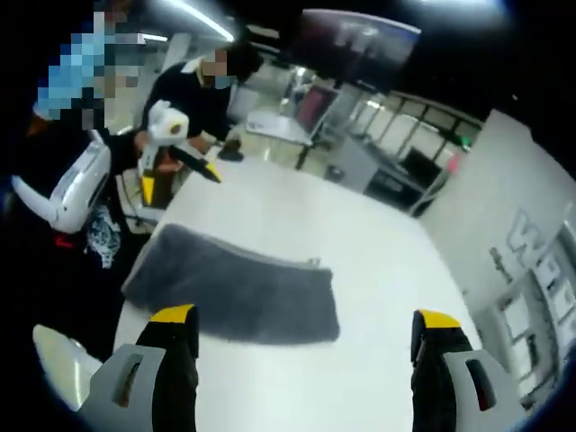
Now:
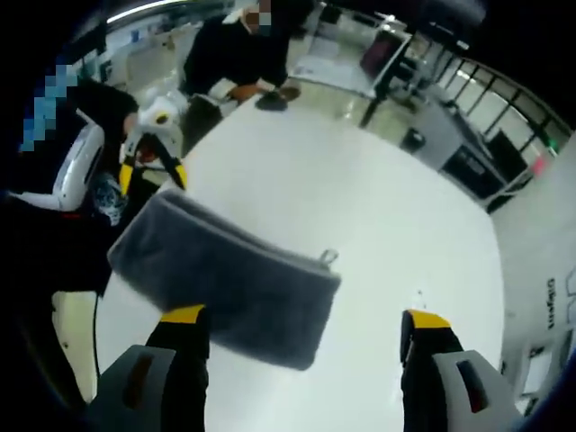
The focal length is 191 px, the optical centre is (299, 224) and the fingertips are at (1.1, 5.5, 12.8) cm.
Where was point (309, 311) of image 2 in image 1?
[318, 297]
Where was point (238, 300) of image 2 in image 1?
[254, 301]
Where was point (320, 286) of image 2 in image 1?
[320, 278]
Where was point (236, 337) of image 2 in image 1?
[262, 331]
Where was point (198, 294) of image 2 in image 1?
[215, 302]
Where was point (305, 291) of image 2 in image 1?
[311, 283]
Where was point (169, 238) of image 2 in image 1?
[183, 259]
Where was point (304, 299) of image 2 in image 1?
[310, 290]
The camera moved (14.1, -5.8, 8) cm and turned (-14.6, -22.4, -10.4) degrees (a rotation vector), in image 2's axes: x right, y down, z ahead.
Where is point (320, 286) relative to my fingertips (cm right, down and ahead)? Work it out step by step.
In image 1: (320, 278)
Lens distortion: small
Corrected for the turn = (320, 278) rotated by (14.6, 22.4, 10.4) degrees = (394, 241)
Disparity in x = 394 - 320 = 74 px
Pixels from centre = 394 - 299 = 95 px
Depth = (focal length * move right - pixels from centre * move ahead) / disparity = (191 * 14.1 - 95 * 8) / 74 = (2693.1 - 760) / 74 = 1933.1 / 74 = 26.1 cm
Right of the camera ~ 3.1 cm
Down from the camera ~ 8.9 cm
From the fingertips = (right, down, depth) - fingertips = (3.1, 8.9, 26.1) - (1.1, 5.5, 12.8) = (2.0, 3.4, 13.3) cm
Between the fingers? no
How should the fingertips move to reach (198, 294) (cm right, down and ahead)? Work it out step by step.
In image 1: (215, 302)
Lens distortion: too large to triangulate
Depth ~ 22.8 cm
Right of the camera ~ -14.2 cm
Down from the camera ~ 9.9 cm
From the fingertips = (right, down, depth) - fingertips = (-14.2, 9.9, 22.8) - (1.1, 5.5, 12.8) = (-15.3, 4.4, 10.0) cm
Between the fingers? no
